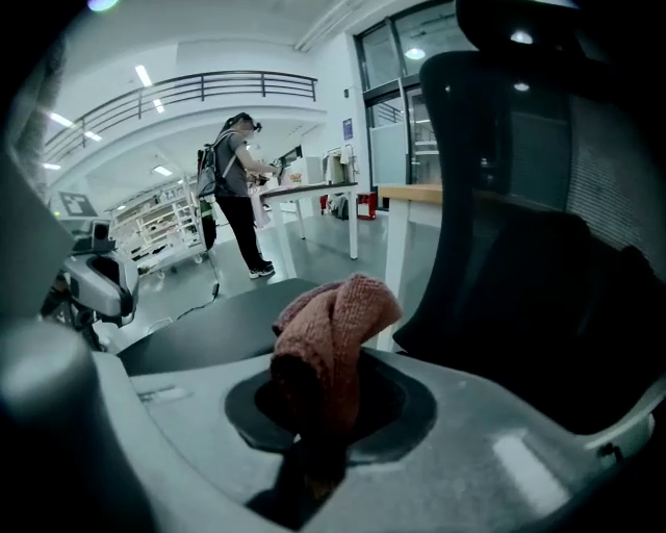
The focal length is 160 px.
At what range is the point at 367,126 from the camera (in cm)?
252.6

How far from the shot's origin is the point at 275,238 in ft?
8.310

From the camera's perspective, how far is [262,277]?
1.505 metres

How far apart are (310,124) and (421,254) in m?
4.001

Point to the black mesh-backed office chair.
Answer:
(541, 207)

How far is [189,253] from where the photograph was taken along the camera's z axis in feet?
6.626

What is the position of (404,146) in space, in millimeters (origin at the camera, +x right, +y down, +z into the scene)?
(1246, -2219, 2262)

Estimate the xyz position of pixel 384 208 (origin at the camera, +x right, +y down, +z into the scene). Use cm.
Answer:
(109.5, -134.9, 324.6)

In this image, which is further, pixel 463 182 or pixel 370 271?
pixel 370 271

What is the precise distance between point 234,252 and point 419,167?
3.415 m

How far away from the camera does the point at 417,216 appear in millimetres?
299

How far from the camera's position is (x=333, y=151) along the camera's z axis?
2.881 metres

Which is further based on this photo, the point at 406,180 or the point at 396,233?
the point at 406,180

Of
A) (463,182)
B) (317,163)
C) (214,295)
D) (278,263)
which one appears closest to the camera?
(463,182)

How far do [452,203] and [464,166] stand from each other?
5.2cm

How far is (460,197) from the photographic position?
0.504ft

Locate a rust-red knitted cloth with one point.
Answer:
(335, 329)

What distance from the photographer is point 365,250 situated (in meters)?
1.797

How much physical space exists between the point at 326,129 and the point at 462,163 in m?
4.281
